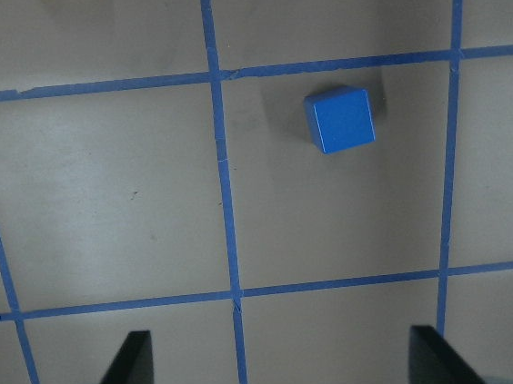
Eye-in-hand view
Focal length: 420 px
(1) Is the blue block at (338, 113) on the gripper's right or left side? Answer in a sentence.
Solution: The side of the gripper that the blue block at (338, 113) is on is the right.
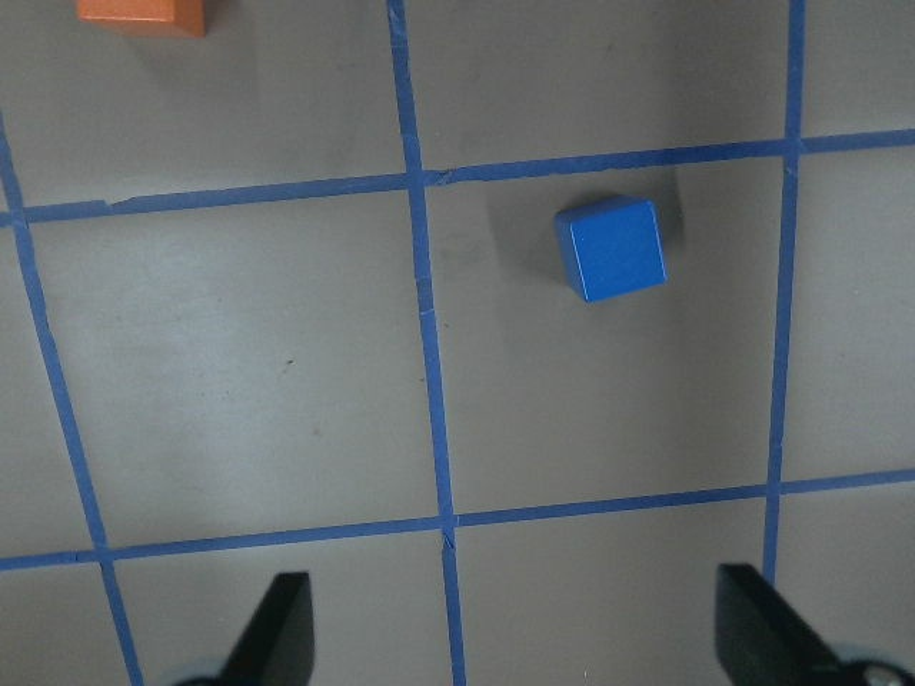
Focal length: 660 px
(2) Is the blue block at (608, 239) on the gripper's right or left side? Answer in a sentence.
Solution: The side of the gripper that the blue block at (608, 239) is on is the right.
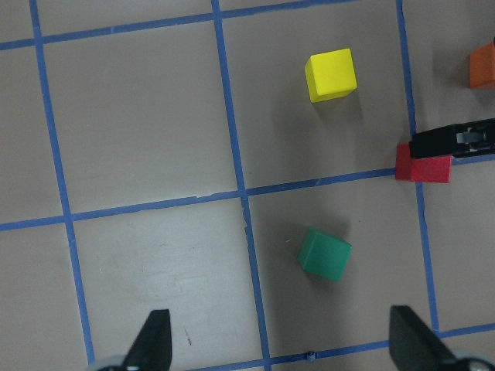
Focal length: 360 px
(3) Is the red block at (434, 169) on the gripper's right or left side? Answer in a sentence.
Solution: The side of the gripper that the red block at (434, 169) is on is the right.
